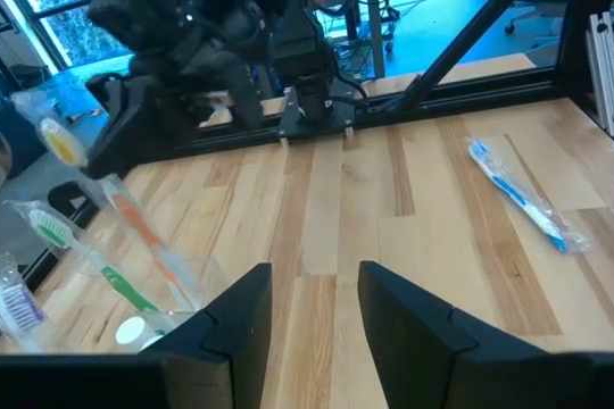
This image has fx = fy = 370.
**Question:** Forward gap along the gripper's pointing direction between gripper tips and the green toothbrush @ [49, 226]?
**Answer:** Something like 0.129 metres.

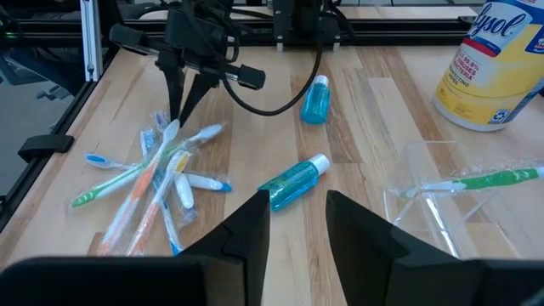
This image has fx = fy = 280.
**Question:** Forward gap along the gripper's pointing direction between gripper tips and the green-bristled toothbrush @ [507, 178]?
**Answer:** Something like 0.104 metres.

